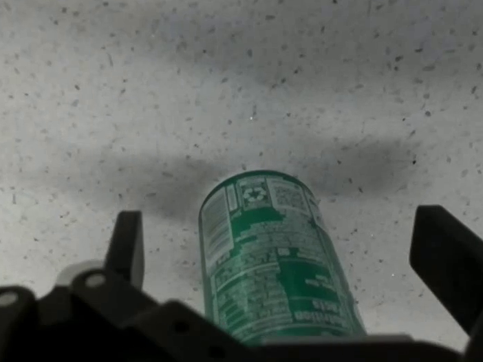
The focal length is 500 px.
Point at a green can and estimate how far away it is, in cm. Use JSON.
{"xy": [282, 265], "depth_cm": 17.3}
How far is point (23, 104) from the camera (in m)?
0.200
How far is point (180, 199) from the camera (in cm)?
22.8
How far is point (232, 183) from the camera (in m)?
0.217
